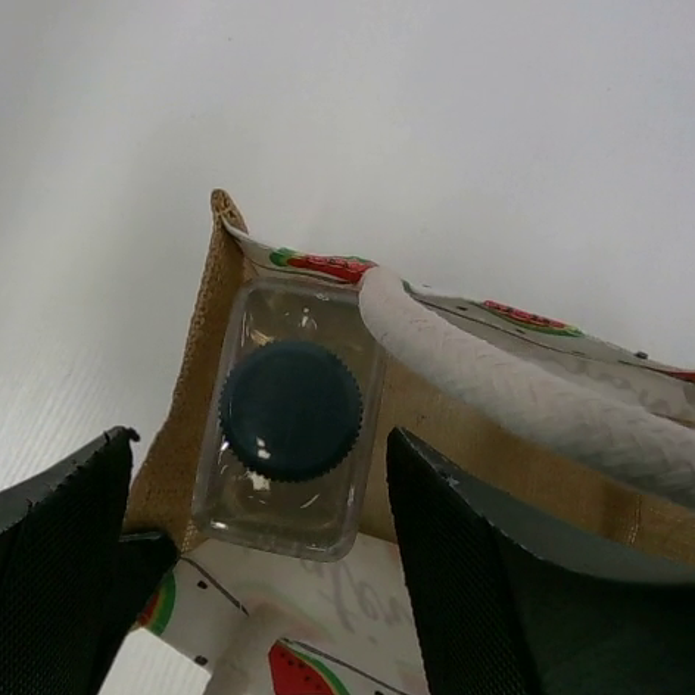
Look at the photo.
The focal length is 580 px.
Robot, is the canvas bag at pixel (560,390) under 10 centimeters from your finger tips?
[1] No
[2] Yes
-> 2
How far across, left or right, is the white loop handle at pixel (675,463) from the jaws?
[1] right 5.9 centimeters
[2] left 5.9 centimeters
-> 1
